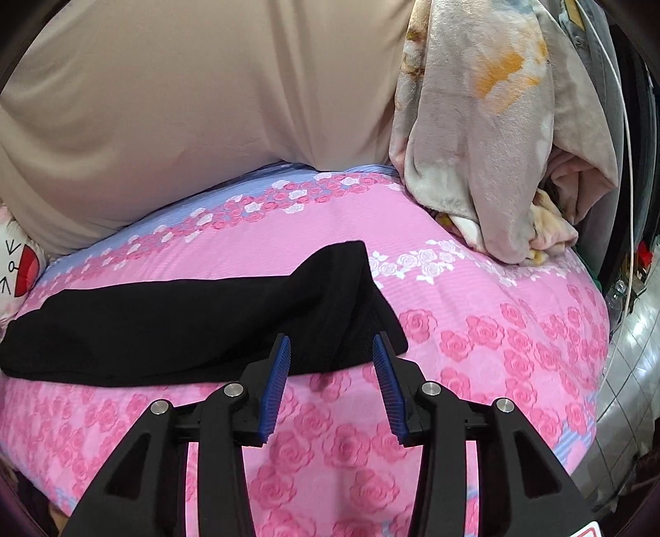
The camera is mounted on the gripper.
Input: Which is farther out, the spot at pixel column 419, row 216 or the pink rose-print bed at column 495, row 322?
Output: the spot at pixel column 419, row 216
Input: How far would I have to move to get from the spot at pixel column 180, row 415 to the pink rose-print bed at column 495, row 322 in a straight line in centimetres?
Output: around 25.8 cm
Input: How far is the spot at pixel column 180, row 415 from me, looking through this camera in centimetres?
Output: around 6.3 cm
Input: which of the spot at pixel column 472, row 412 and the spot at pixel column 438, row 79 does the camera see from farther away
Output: the spot at pixel column 438, row 79
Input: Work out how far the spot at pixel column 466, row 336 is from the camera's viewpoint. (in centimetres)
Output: around 20.7 cm
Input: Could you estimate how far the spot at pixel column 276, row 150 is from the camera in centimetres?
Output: around 50.1 cm
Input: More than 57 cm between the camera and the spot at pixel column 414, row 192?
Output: no
